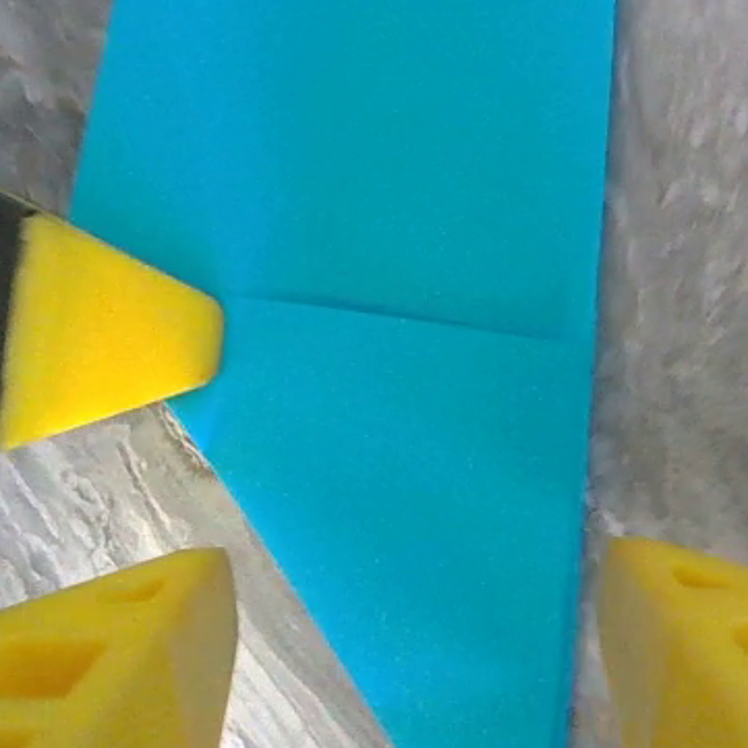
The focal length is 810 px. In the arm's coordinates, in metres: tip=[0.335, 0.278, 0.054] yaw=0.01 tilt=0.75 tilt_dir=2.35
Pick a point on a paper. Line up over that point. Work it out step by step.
Paper: pixel (386, 193)
Where the gripper would land: (540, 521)
Gap right in the image ≈ -0.024 m
Gap up in the image ≈ 0.052 m
Image right, in the arm's axes = (cos(yaw), sin(yaw)) = (cos(0.01), sin(0.01)) = (1.000, 0.010)
Image up, in the arm's axes = (-sin(yaw), cos(yaw)) = (-0.010, 1.000)
Move = gap right * image right + gap up * image up = -0.024 * (1.000, 0.010) + 0.052 * (-0.010, 1.000) = (-0.025, 0.052) m
Goal = tip + move = (0.335, 0.278) + (-0.025, 0.052) = (0.310, 0.330) m
Distance to move = sqrt((-0.025)^2 + 0.052^2) = 0.058 m
Lined up before the move (within 0.02 m)? 0.058 >= 0.02, so no
